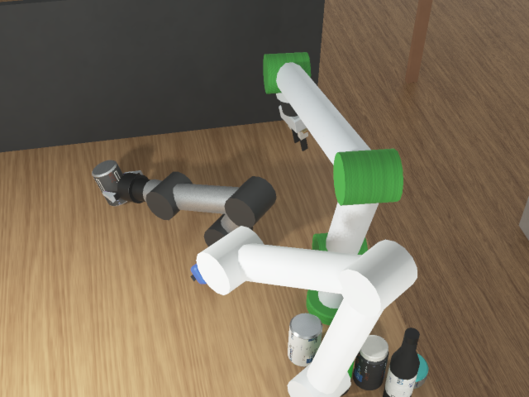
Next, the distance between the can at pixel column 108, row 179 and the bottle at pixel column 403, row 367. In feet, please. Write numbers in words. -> Three feet.
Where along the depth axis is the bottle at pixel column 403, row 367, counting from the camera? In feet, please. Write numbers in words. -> Five feet.
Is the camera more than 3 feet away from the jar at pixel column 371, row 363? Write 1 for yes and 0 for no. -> 1
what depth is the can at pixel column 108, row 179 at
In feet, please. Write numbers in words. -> Seven feet.
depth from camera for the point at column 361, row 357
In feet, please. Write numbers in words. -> Five feet.
